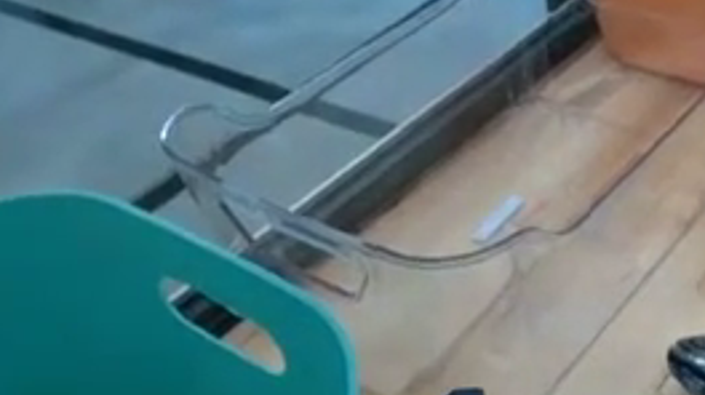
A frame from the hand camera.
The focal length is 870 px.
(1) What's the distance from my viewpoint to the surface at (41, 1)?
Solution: Depth: 311.4 cm.
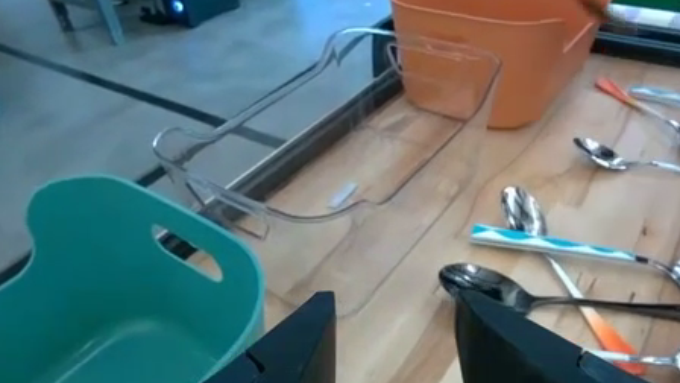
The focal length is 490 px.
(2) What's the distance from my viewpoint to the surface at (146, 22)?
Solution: Depth: 341.6 cm.
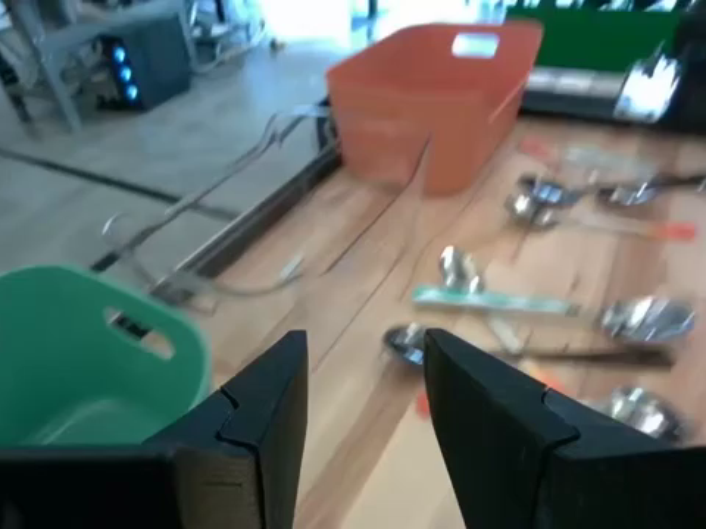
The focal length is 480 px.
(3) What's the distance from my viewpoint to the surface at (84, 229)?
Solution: Depth: 202.4 cm.
